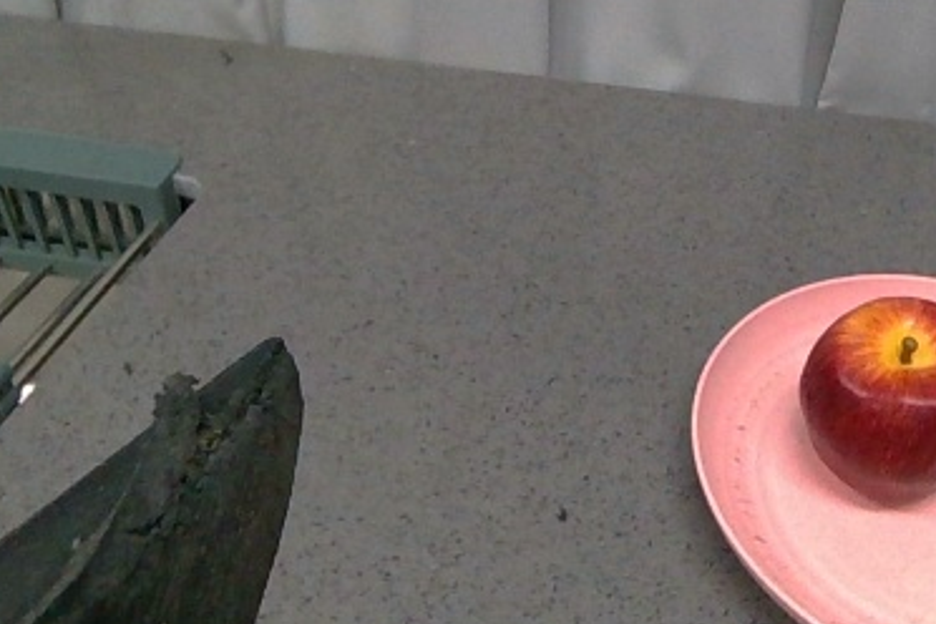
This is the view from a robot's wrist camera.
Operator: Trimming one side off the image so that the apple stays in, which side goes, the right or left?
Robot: left
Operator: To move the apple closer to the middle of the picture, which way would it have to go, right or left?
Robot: left
